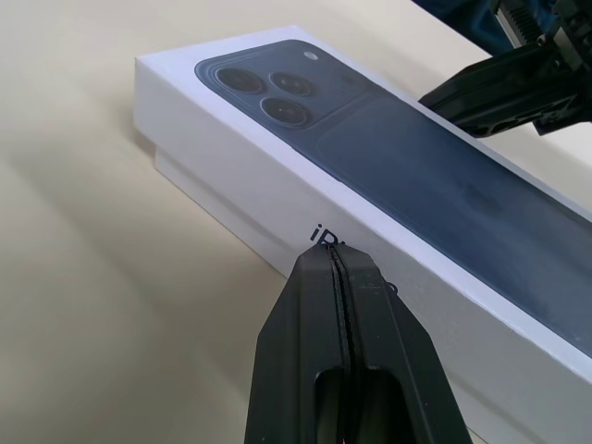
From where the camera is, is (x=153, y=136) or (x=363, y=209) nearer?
(x=363, y=209)

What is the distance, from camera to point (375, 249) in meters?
0.093

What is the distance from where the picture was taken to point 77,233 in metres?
0.105

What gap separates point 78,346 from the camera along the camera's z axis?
0.086 meters

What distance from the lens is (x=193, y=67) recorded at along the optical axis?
0.373ft

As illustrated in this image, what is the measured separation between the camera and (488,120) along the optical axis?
15.5cm

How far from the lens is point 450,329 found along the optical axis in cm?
9.2

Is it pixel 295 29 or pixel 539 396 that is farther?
pixel 295 29

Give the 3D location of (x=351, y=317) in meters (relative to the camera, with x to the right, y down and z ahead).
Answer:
(0.010, 0.017, 0.067)

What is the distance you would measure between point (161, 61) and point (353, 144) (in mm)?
64

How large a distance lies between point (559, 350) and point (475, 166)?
0.072m

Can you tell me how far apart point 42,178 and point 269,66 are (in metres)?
0.084

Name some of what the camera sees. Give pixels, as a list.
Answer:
- lid (388, 176)

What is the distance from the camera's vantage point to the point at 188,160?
0.117 metres

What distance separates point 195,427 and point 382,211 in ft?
0.231

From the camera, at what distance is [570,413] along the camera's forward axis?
0.284 ft

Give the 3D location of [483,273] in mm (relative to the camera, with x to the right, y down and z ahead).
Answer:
(47, 12, 92)

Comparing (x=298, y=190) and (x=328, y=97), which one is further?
(x=328, y=97)
